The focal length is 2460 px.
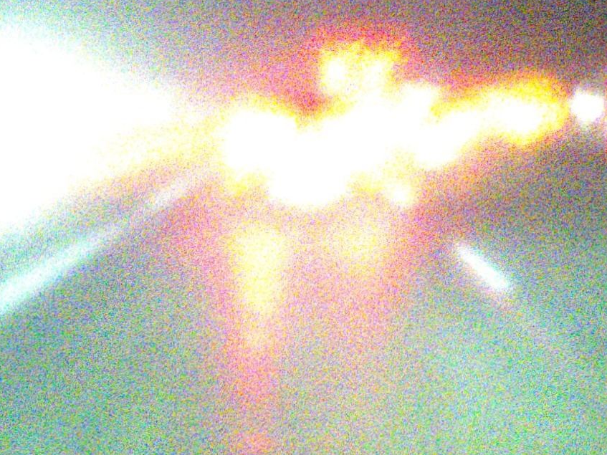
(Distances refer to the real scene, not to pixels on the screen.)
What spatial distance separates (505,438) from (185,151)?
17923 millimetres

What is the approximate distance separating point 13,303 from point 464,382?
20.1 ft

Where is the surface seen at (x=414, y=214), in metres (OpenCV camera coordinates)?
(1.32, -0.15, 29.18)

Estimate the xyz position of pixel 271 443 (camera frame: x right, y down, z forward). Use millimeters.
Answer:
(-138, 933, 10750)

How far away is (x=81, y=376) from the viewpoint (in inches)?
528

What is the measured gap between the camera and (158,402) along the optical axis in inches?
482

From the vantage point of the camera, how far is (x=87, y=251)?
2462cm

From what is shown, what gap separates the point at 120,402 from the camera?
1242 cm

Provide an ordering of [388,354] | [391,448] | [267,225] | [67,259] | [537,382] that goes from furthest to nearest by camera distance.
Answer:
1. [267,225]
2. [67,259]
3. [388,354]
4. [537,382]
5. [391,448]

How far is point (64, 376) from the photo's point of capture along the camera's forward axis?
13.5 m

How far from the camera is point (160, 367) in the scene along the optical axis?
13.7 m

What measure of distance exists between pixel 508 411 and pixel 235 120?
17.2 meters

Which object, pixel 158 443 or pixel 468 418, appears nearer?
pixel 158 443

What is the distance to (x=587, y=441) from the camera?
36.2 ft

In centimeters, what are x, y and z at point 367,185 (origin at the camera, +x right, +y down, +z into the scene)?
(75, -50, 2906)

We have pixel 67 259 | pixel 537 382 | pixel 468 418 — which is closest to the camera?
pixel 468 418

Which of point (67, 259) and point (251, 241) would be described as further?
point (251, 241)

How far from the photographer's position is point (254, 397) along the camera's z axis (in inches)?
482

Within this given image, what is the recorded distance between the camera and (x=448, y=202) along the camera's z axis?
29143mm

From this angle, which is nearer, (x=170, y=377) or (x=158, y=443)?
(x=158, y=443)

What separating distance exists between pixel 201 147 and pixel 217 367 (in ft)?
49.0

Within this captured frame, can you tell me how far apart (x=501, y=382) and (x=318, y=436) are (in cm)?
235

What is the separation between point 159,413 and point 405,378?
199cm
